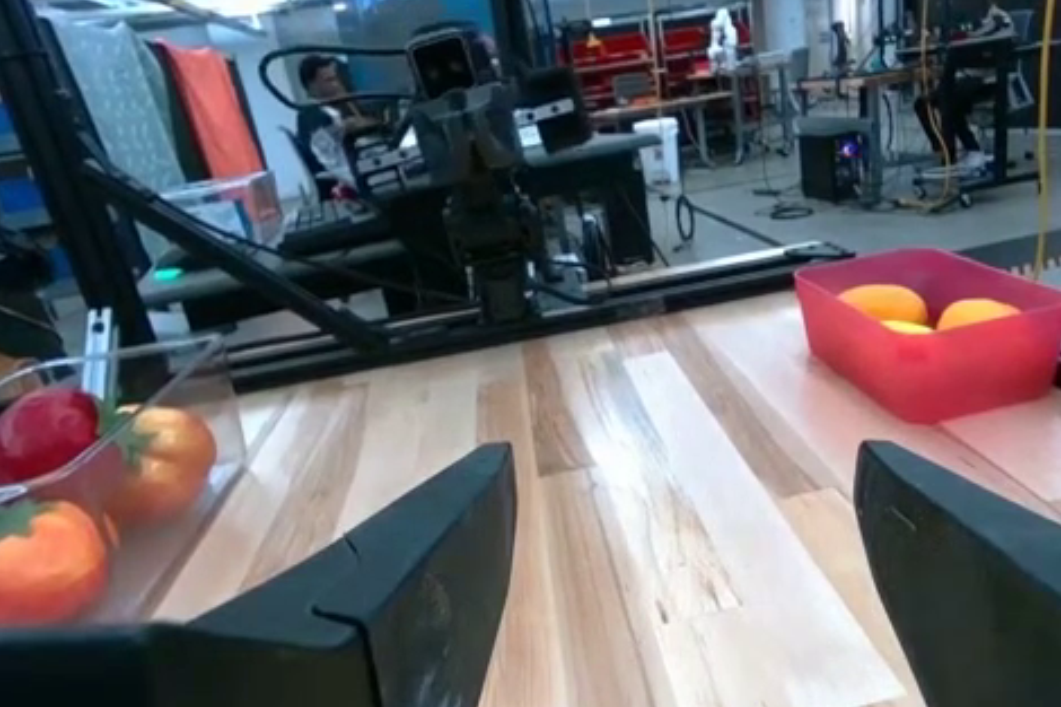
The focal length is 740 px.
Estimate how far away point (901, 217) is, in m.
4.301
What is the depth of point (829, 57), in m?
5.010
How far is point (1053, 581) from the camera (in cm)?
6.5
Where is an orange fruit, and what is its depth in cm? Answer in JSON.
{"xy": [888, 301], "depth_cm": 57.3}
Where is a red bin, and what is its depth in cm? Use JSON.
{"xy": [958, 371], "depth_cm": 46.7}
